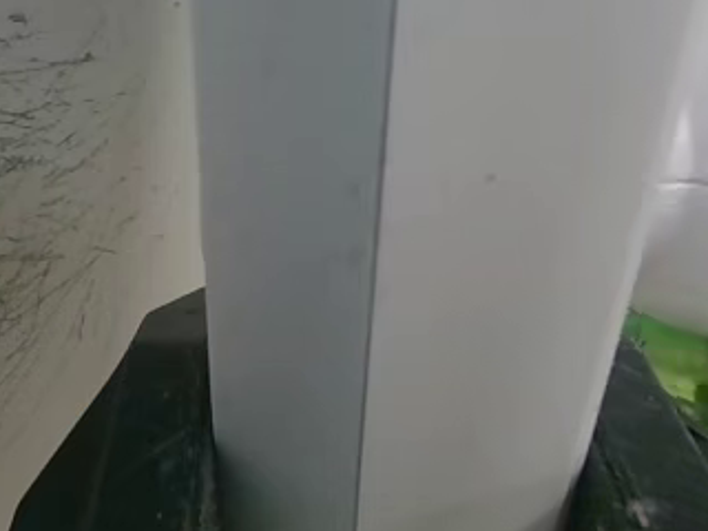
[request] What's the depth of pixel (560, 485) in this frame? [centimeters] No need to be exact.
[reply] 7
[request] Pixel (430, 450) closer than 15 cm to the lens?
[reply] Yes
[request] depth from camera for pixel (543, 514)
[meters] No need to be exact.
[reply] 0.07
